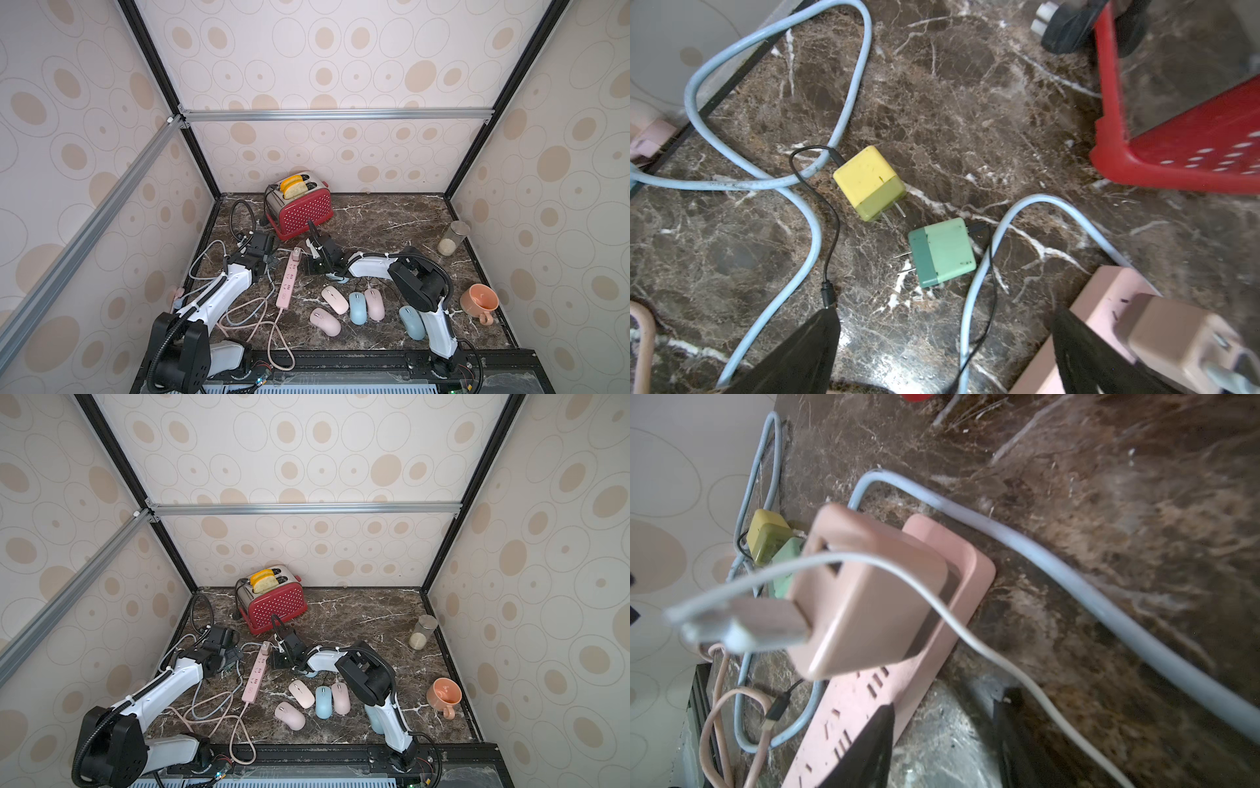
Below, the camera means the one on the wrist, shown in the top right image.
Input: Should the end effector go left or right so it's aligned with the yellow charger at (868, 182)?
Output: I'd say left.
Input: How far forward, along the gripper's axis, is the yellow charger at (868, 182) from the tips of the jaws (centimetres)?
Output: 9.9 centimetres forward.
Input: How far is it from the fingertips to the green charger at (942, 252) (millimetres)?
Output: Estimated at 75 millimetres.
